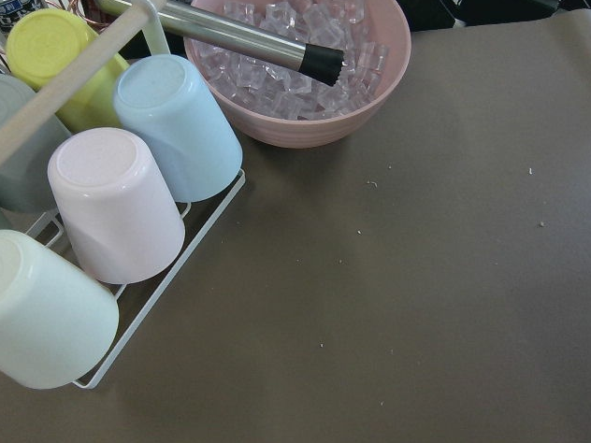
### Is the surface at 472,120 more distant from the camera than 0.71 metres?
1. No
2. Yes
1. No

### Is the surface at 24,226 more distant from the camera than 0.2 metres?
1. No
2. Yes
2. Yes

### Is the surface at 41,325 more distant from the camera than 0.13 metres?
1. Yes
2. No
1. Yes

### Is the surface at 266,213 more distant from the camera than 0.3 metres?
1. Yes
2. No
1. Yes

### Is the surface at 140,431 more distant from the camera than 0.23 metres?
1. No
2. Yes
2. Yes

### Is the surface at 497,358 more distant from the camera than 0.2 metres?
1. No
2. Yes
2. Yes

